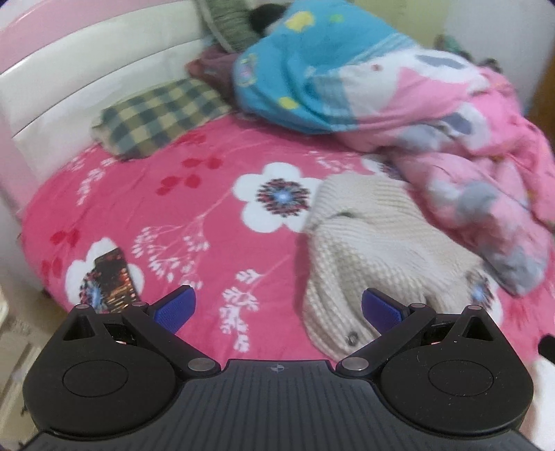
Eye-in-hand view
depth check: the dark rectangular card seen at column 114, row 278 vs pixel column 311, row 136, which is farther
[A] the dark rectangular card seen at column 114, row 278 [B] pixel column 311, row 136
[B] pixel column 311, row 136
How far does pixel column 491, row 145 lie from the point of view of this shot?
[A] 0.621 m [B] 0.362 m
[A] 0.621 m
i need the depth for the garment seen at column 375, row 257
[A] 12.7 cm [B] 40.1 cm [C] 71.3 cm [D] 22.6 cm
[B] 40.1 cm
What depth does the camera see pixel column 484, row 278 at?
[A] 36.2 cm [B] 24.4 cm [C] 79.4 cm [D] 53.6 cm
[D] 53.6 cm
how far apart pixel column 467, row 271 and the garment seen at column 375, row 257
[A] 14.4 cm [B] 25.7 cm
[B] 25.7 cm
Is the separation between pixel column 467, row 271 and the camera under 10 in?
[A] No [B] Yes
[A] No
